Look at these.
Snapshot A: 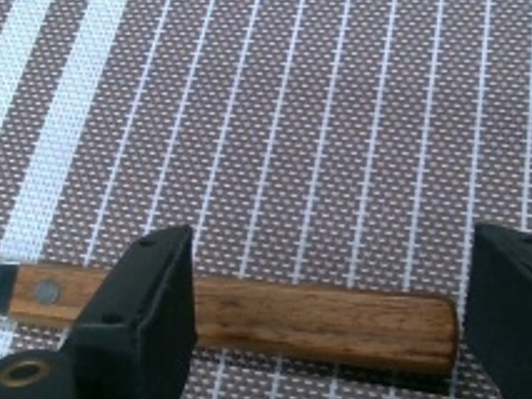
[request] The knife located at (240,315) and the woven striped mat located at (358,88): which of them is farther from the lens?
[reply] The woven striped mat is the more distant one.
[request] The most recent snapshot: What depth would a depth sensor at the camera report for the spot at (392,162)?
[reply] Its depth is about 13.7 centimetres.
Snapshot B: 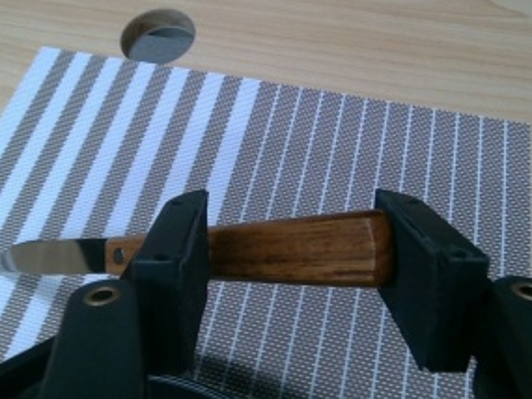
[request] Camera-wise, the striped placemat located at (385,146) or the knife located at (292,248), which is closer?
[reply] The knife is in front.
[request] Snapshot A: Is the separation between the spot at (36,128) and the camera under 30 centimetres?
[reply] Yes.
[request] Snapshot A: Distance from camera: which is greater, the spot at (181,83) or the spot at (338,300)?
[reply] The spot at (181,83) is the more distant one.
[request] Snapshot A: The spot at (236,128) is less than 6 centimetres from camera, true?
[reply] No.
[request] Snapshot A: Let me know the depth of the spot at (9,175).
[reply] Close to 14.5 centimetres.
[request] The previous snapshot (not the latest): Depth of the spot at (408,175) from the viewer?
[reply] 13.5 centimetres from the camera.
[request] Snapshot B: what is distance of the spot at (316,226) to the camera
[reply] It's roughly 9.4 centimetres from the lens.
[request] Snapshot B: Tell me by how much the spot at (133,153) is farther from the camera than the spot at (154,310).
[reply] About 15.6 centimetres.
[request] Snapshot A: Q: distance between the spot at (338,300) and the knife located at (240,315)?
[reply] 2.1 centimetres or so.
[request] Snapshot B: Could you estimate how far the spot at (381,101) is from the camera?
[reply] Roughly 23.6 centimetres from the viewpoint.
